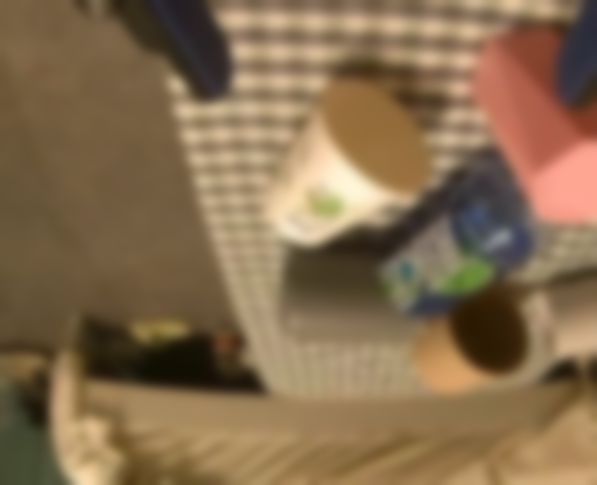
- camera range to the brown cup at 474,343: 0.394 metres
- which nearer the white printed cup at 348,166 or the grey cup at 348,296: the white printed cup
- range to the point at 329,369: 0.526 metres
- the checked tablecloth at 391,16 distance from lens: 0.201 metres
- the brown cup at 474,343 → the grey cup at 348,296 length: 0.167 metres
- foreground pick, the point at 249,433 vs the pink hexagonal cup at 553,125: the pink hexagonal cup at 553,125
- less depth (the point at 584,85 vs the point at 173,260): the point at 584,85
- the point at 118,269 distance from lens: 1.306 metres
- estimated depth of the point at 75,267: 1.316 metres
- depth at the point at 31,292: 1.475 metres
